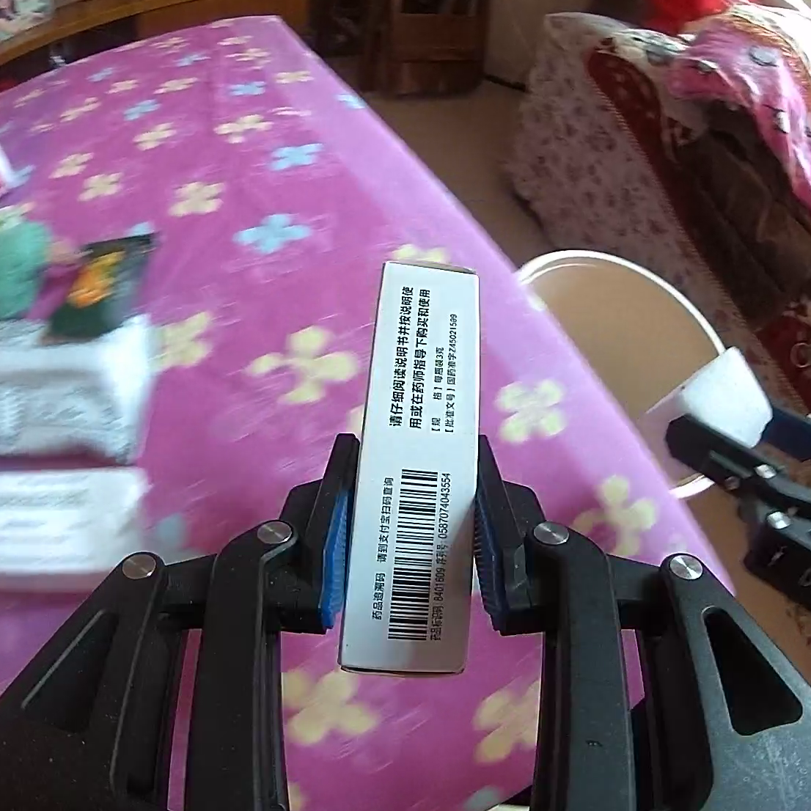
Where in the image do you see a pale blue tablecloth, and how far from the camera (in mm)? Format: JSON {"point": null, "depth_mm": null}
Point to the pink flowered table. Format: JSON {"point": [241, 157]}
I want to know how far the bucket is from the camera. [mm] Format: JSON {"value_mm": 448}
Tell me how wide the white medicine box at pixel (417, 450) is. [mm] Format: JSON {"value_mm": 27}
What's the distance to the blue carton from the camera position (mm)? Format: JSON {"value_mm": null}
How far does the camera sit from the dark packet (mm)? Format: JSON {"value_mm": 188}
